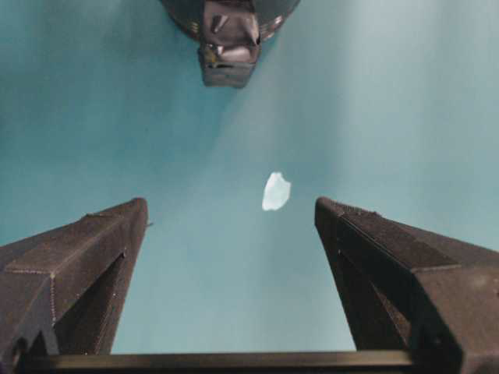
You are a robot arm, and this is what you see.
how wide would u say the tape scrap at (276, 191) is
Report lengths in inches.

0.5 inches

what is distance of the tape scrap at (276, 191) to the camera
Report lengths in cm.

23.9 centimetres

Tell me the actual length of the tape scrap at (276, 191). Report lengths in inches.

0.7 inches

